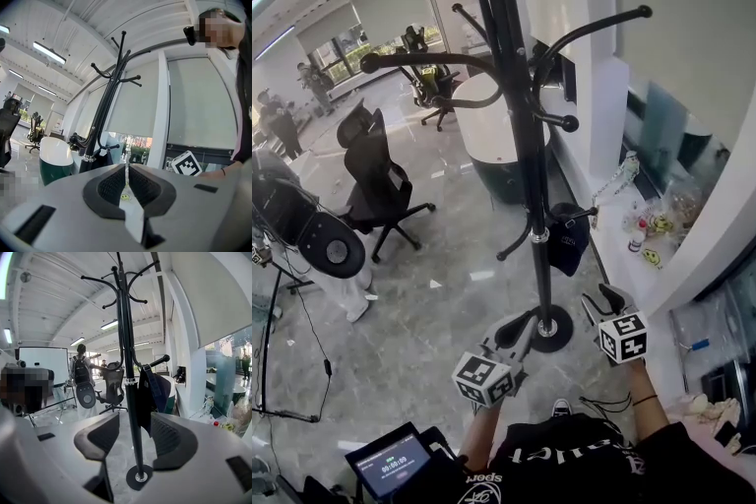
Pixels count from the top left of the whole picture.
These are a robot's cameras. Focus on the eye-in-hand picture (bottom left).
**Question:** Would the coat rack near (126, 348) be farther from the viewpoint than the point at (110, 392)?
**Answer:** no

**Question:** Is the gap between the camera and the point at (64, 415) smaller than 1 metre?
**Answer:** no

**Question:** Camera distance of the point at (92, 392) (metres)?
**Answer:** It's 1.39 metres away.

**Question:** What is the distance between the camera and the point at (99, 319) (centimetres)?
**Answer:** Maybe 239 centimetres.

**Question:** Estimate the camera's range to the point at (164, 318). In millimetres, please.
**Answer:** I'd estimate 2257 millimetres.

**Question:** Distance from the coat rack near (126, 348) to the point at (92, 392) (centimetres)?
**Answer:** My estimate is 134 centimetres.

